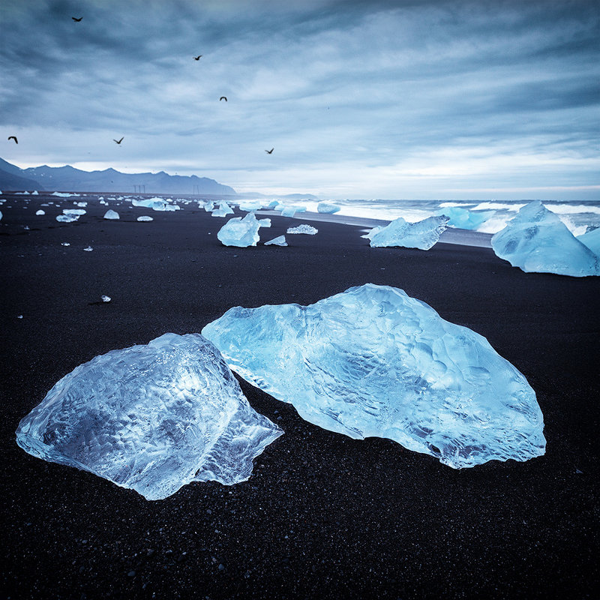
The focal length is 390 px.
Query: Looking at this photo, what's the depth of the blue ice chunk at (385, 373)?
Result: 1281 millimetres
Query: Checking: how far is the blue ice chunk at (385, 373) from the small ice fragment at (151, 418)?
Result: 731 millimetres
Query: Is the separation between the point at (236, 448) and the camera under 800 millimetres? (yes/no)
Result: no
Query: how far away is the small ice fragment at (151, 418) from the camera in this shot
Result: 1078 millimetres
